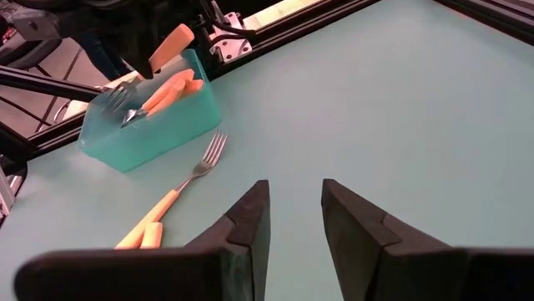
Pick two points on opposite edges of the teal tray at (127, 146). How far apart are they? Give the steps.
True size ≈ 18.5 cm
Opposite edges: (82, 150), (209, 84)
Size in pixels = √((209 - 82)² + (150 - 84)²) = 143 px
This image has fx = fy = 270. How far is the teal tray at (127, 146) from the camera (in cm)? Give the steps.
Distance = focal length × true size / size in pixels = 270 × 18.5 / 143 = 34.9 cm
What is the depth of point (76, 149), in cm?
47.1
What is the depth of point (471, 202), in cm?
21.4
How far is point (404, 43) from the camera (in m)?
0.361
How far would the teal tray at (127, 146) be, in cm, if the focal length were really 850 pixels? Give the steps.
Distance = focal length × true size / size in pixels = 850 × 18.5 / 143 = 110.0 cm
